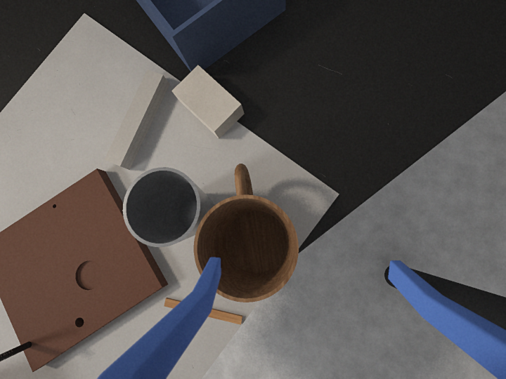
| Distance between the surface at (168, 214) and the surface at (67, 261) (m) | 0.141 |
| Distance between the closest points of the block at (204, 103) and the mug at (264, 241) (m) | 0.066 |
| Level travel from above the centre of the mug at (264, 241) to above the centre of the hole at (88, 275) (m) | 0.202 |
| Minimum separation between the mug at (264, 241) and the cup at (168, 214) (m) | 0.004 |
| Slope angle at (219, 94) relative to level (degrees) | 0 |
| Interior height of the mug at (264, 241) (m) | 0.103 |
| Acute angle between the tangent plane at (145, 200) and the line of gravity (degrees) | 6 |
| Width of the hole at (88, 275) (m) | 0.034 |
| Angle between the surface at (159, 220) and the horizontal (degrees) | 84 |
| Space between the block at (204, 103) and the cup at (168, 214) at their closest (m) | 0.071 |
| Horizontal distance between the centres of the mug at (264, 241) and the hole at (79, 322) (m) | 0.225 |
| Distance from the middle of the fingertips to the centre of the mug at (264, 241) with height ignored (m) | 0.040 |
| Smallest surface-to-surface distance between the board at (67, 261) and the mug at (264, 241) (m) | 0.080 |
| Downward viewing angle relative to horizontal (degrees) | 80 |
